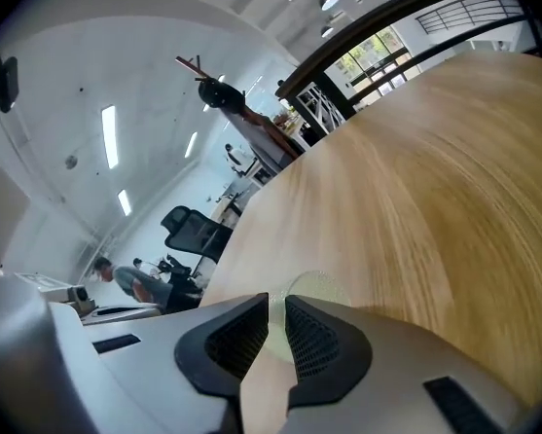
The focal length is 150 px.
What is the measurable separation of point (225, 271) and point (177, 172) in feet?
19.160

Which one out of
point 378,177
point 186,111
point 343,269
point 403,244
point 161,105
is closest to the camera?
point 403,244

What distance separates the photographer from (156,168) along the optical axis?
14.319 feet

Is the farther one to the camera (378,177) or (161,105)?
(161,105)

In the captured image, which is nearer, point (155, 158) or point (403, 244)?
point (403, 244)

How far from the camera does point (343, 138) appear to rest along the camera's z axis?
1.161ft

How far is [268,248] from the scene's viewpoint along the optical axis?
317 millimetres

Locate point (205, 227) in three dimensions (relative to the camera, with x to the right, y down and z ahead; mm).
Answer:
(-614, 94, 1313)

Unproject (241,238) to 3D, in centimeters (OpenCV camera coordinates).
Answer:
(-10.2, 7.6, 50.1)

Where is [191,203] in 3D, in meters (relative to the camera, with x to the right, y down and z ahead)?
(-2.931, -0.496, 5.015)

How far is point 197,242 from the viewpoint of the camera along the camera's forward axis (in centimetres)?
115.7

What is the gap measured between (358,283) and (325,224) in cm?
11.0

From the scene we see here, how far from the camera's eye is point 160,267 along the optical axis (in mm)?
2234

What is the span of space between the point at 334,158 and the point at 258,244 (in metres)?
0.287

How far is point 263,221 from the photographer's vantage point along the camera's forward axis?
1.448 ft

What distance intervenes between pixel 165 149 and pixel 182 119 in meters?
1.186

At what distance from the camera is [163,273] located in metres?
2.233

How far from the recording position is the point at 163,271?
2.245 m

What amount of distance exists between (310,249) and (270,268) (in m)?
0.095

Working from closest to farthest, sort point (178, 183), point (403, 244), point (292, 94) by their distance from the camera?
point (403, 244) < point (292, 94) < point (178, 183)

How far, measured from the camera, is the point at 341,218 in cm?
20.0

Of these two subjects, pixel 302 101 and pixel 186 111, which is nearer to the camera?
pixel 302 101

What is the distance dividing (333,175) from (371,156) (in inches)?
3.33
